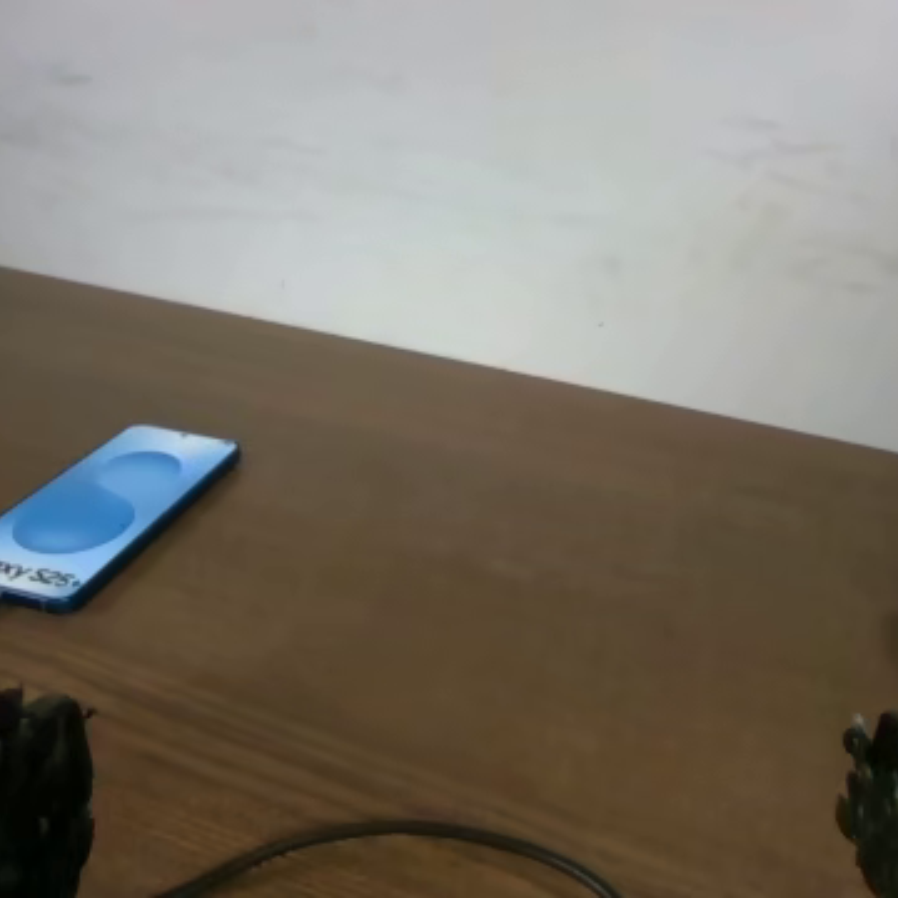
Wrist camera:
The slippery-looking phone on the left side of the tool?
Yes
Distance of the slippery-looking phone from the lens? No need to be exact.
Approx. 15 inches
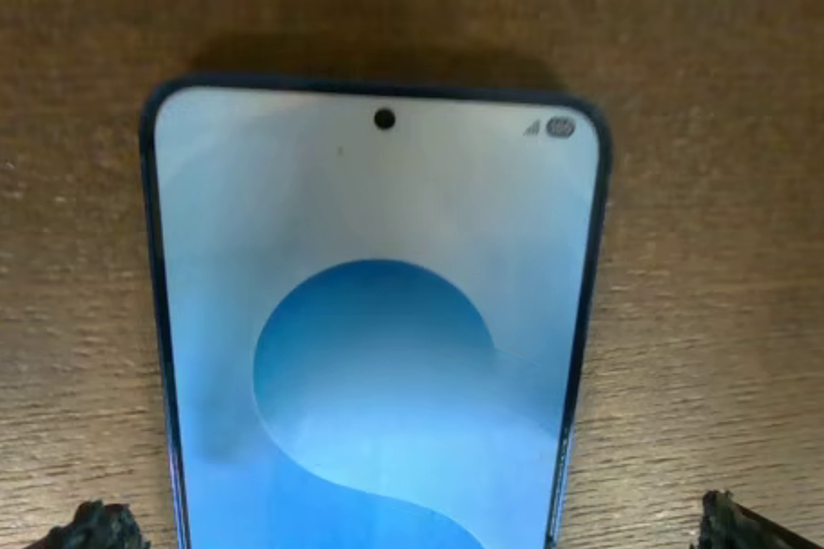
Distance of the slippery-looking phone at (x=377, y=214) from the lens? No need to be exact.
Approx. 4 inches
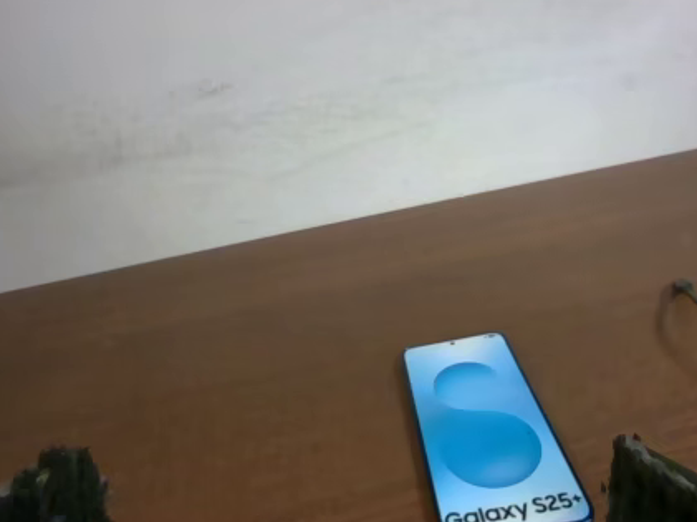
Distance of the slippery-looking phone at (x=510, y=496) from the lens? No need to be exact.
Approx. 11 inches
